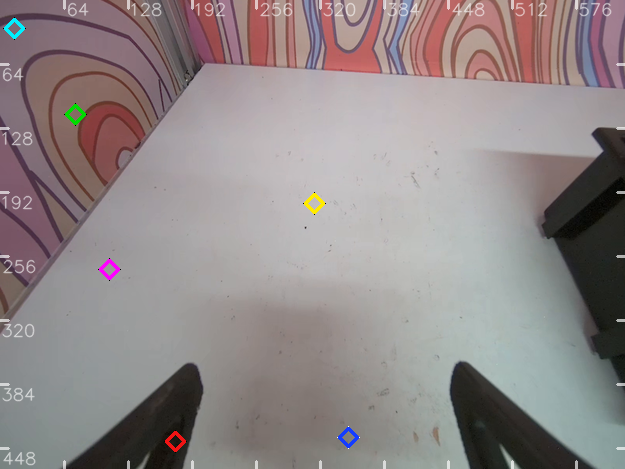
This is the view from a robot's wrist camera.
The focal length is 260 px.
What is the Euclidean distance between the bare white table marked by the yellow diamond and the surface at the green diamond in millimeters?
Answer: 281 millimetres
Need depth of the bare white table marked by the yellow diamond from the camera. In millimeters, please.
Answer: 254 millimetres
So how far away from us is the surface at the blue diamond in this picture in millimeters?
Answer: 156 millimetres
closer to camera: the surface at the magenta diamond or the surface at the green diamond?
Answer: The surface at the magenta diamond
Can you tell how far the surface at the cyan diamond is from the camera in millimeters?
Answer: 242 millimetres
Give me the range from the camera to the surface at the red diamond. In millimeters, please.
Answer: 84 millimetres
